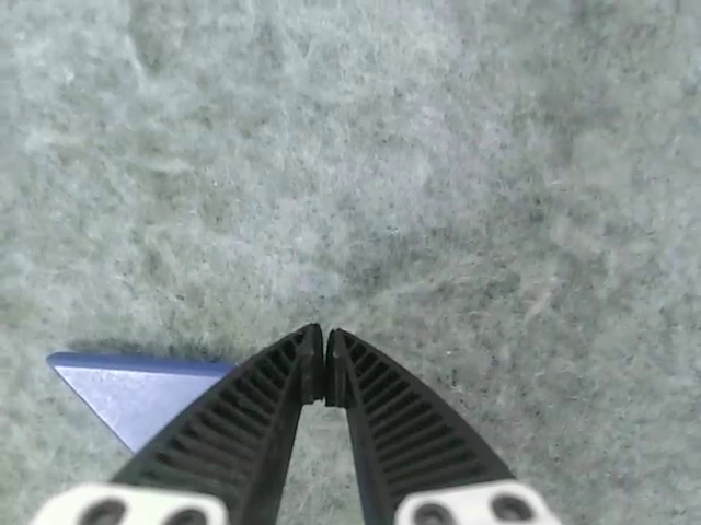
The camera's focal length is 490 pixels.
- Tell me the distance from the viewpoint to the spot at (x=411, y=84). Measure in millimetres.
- 143 millimetres.
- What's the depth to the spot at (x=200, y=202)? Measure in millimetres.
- 139 millimetres.
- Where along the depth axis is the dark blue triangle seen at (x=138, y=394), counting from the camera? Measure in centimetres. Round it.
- 13 centimetres.
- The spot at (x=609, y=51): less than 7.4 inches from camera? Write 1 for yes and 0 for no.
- 1
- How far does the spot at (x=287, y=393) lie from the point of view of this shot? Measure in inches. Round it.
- 4 inches.
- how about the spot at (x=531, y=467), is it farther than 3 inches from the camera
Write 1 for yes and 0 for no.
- 1
